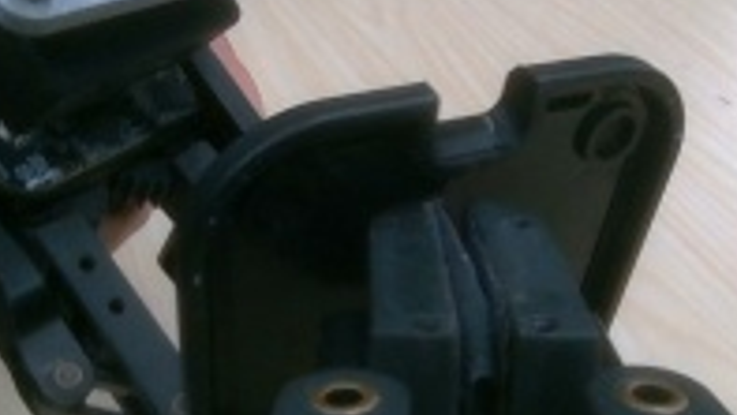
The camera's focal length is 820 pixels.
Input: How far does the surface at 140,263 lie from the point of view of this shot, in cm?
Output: 28.4 centimeters.
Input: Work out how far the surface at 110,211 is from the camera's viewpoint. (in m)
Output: 0.175 meters.
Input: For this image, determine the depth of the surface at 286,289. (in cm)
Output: 10.9 centimeters.
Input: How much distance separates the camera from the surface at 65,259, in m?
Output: 0.157 meters.
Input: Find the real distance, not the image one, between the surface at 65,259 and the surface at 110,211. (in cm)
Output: 2.1 centimeters.
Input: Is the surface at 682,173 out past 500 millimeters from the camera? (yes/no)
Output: No.
